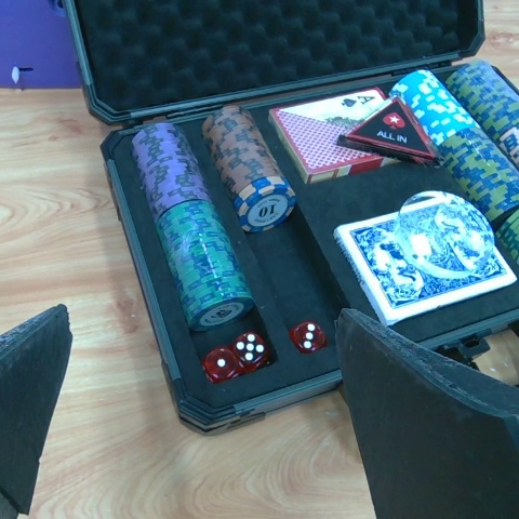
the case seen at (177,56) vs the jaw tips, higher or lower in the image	higher
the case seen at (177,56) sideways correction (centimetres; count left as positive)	2.1
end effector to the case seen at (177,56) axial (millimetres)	257
